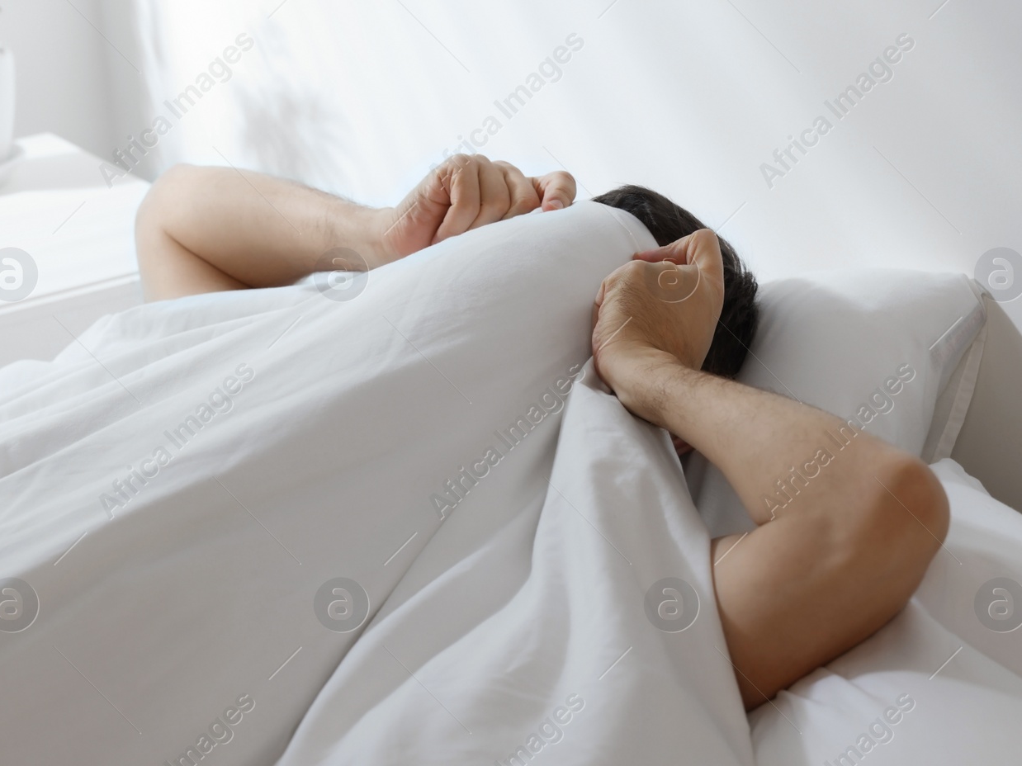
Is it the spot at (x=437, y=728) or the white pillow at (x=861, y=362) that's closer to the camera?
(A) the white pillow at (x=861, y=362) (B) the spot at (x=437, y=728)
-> B
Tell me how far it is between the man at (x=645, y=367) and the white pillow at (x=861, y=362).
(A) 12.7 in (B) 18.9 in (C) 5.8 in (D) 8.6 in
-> D
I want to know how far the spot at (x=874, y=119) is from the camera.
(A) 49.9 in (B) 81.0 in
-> A
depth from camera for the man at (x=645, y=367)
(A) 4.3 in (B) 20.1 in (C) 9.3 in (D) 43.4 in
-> D
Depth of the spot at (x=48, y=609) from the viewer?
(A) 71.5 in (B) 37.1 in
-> B
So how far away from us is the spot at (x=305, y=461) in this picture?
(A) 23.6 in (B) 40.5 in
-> B
